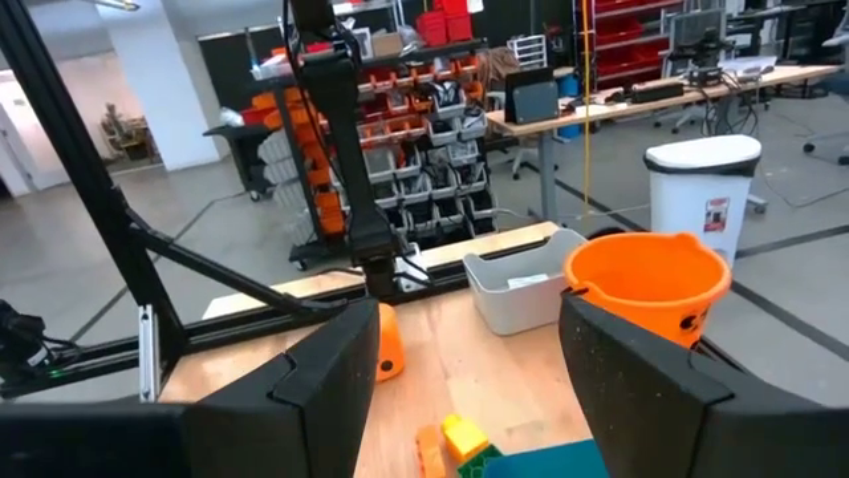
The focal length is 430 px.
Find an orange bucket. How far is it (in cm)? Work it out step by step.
Location: (649, 287)
Edge pixels: (586, 243), (712, 302)
Apparent size = √((712 - 586)² + (302 - 243)²) = 139 px
Physical size ≈ 16.0 cm
Depth = focal length · physical size / apparent size = 430 · 16.0 / 139 = 49.5 cm
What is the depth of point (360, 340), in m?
0.08
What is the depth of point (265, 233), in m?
3.45
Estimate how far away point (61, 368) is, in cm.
71.2
